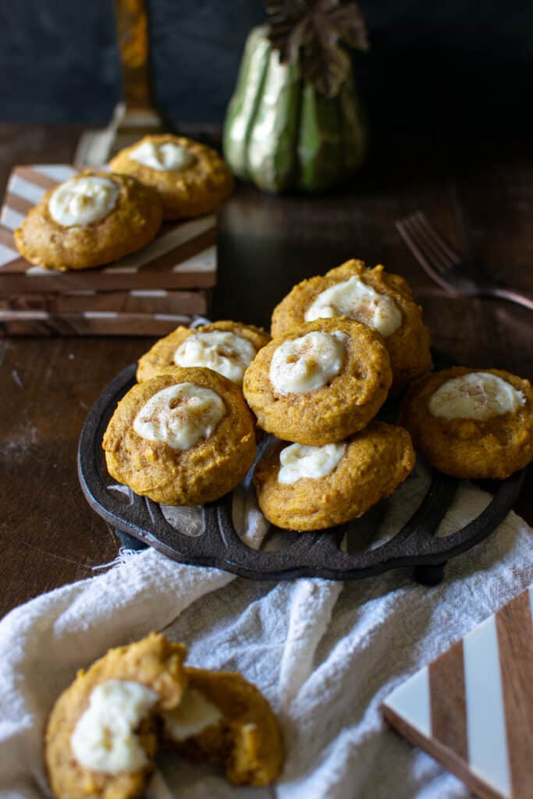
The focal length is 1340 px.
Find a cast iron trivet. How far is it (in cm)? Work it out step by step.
Position in the image: (302, 545)
Edge pixels: (85, 491), (481, 539)
Size in pixels = sqrt((481 - 85)**2 + (539 - 491)**2) = 399 px
Actual size ~ 17.1 cm
Distance from the camera = focal length * actual size / size in pixels = 1340 * 17.1 / 399 = 57.4 cm
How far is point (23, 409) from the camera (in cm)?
69.4
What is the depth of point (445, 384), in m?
0.612
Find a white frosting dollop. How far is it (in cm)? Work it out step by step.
Position in the image: (474, 397)
Edge pixels: (428, 402), (523, 394)
Size in pixels = sqrt((523 - 428)**2 + (402 - 394)**2) = 95 px
Actual size ~ 4.3 cm
Distance from the camera = focal length * actual size / size in pixels = 1340 * 4.3 / 95 = 60.7 cm
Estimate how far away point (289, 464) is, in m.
0.580
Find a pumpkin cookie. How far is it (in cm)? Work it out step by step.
Position in the image: (367, 308)
Edge pixels: (297, 285), (428, 340)
Size in pixels = sqrt((428 - 297)**2 + (340 - 285)**2) = 142 px
Actual size ~ 6.7 cm
Distance from the camera = focal length * actual size / size in pixels = 1340 * 6.7 / 142 = 63.2 cm
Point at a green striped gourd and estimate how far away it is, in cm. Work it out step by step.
Position in the image: (289, 125)
Edge pixels: (239, 70), (343, 179)
Size in pixels = sqrt((343 - 239)**2 + (179 - 70)**2) = 151 px
Actual size ~ 9.6 cm
Distance from the camera = focal length * actual size / size in pixels = 1340 * 9.6 / 151 = 85.2 cm
